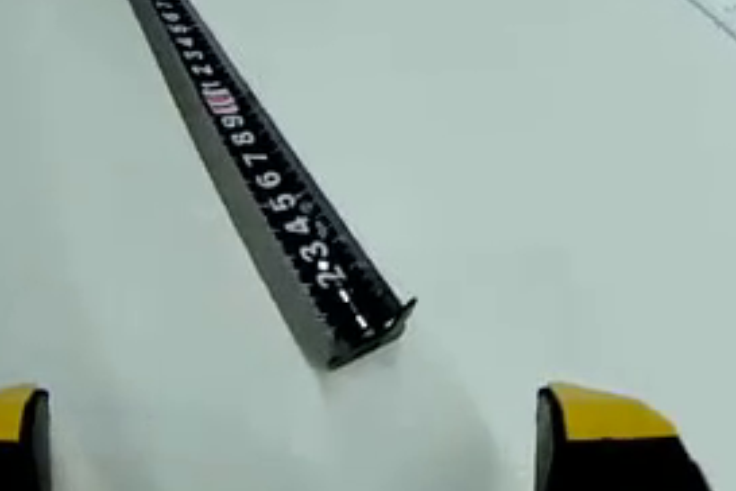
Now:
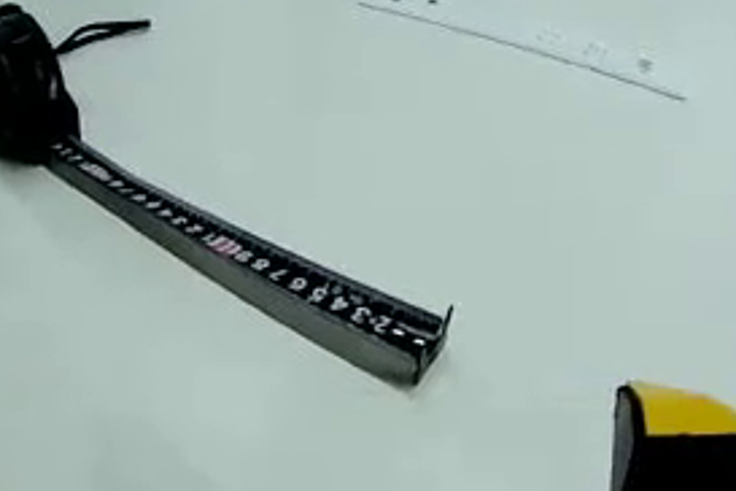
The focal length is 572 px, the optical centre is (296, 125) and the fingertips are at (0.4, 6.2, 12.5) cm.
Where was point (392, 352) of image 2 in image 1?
[323, 318]
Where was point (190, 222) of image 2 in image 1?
[203, 61]
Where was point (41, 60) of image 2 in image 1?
out of view
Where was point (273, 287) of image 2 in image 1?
[239, 174]
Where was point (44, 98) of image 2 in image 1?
out of view
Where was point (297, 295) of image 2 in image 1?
[258, 195]
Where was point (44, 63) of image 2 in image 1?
out of view
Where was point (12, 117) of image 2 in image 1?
out of view
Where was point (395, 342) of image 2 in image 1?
[331, 309]
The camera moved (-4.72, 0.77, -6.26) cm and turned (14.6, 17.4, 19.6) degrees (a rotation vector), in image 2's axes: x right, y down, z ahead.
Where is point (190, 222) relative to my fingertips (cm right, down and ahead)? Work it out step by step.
In image 1: (203, 61)
Lens distortion: small
Corrected for the turn = (203, 61) rotated by (-14.6, -17.4, -19.6) degrees = (17, 279)
Parallax in x = 17 - 190 = -173 px
Pixels from centre = 17 - 296 = -279 px
Depth = (focal length * move right - pixels from centre * move ahead) / parallax = (572 * (-4.72) - (-279) * (-6.26)) / (-173) = (-2699.84 - 1746.54) / (-173) = -4446.38 / (-173) = 25.7 cm
Right of the camera: about -4.9 cm
Down from the camera: about 4.5 cm
Offset = (right, down, depth) - fingertips = (-4.9, 4.5, 25.7) - (0.4, 6.2, 12.5) = (-5.3, -1.7, 13.2) cm
Between the fingers? no
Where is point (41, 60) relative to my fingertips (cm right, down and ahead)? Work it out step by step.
In image 1: out of view, so can't triangulate
Depth by eye: about 30.6 cm
Right of the camera: about -14.7 cm
Down from the camera: about -3.7 cm
Offset = (right, down, depth) - fingertips = (-14.7, -3.7, 30.6) - (0.4, 6.2, 12.5) = (-15.1, -9.9, 18.1) cm
Between the fingers? no
